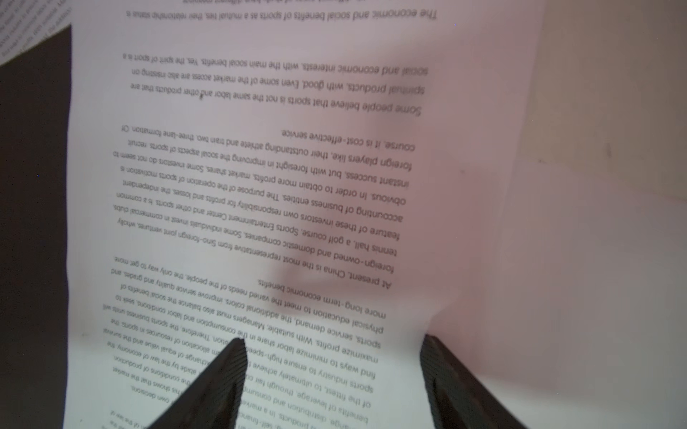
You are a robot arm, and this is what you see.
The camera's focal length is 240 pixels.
Q1. Robot, how far forward along the approach axis is the sheet at (294, 140) from your fingertips?
A) 15.1 cm
B) 4.3 cm
C) 8.1 cm
D) 2.3 cm
A1. B

Q2. Teleop check: in the wrist view, should I jog up or down to line up with the sheet at (294, 140), and how far?
A) 6.8 cm up
B) 6.8 cm down
A2. A

Q3. If I wanted my jaws lined up with the sheet at (294, 140), how far would I slide sideways?
A3. 1.4 cm to the left.

